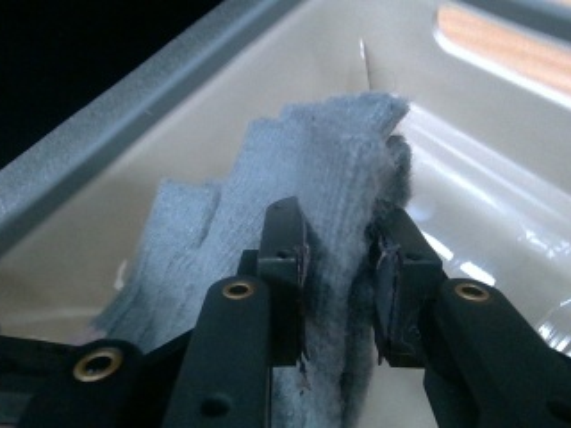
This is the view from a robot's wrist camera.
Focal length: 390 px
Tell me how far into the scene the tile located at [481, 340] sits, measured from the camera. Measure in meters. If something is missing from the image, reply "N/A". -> N/A
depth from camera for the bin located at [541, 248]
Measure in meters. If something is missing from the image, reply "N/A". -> Around 0.179m.
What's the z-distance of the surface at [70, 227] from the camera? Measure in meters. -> Around 0.178m.
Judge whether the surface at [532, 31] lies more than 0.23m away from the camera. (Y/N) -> N.
